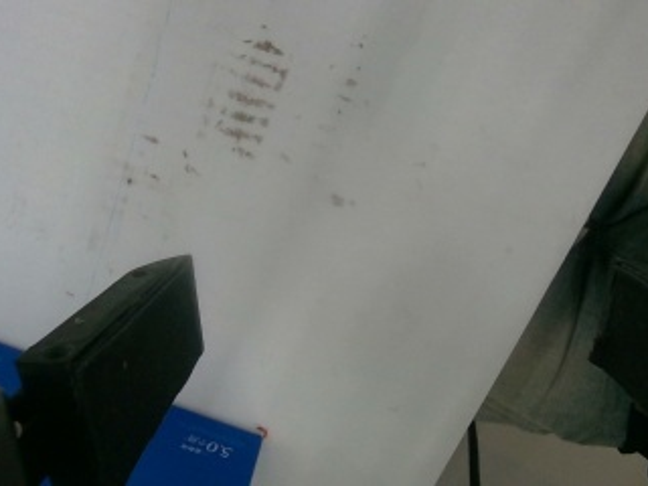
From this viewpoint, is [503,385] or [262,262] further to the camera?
[503,385]

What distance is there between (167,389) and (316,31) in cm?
24.4

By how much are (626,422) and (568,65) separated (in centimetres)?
37.8

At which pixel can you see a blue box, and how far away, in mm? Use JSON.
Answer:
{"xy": [197, 448], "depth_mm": 305}

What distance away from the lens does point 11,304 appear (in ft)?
1.059

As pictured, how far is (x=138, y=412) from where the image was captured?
0.077 meters

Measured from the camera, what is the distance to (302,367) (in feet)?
1.065

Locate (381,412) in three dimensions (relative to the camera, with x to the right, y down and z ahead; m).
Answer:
(0.044, 0.128, 0.331)

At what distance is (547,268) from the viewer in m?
0.299

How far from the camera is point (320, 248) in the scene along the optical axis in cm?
30.2

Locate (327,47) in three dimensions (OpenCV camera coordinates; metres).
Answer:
(0.002, -0.121, 0.272)

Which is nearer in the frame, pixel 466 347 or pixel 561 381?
pixel 466 347

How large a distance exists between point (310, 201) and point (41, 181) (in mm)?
178

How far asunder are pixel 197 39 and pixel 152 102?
48 millimetres

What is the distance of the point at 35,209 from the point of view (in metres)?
0.305

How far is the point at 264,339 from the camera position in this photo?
320 mm

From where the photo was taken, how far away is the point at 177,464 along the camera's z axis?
28.7 cm

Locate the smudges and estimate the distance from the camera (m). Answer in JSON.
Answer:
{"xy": [250, 96], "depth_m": 0.281}

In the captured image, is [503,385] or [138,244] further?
[503,385]
